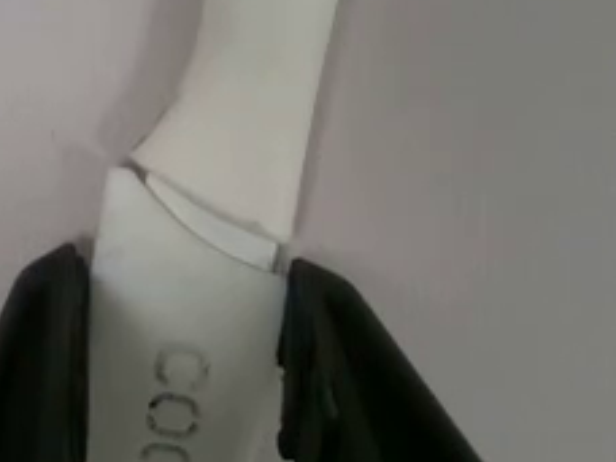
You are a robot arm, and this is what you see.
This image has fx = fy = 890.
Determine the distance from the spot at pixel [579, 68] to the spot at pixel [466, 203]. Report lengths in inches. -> 1 inch
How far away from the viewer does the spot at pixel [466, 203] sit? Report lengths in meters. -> 0.13 meters
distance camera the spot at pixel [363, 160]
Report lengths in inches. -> 5 inches
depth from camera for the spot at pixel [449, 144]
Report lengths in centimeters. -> 13 centimeters
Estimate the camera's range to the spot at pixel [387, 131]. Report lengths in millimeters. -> 129 millimeters
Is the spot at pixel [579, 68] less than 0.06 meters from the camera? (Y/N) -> N
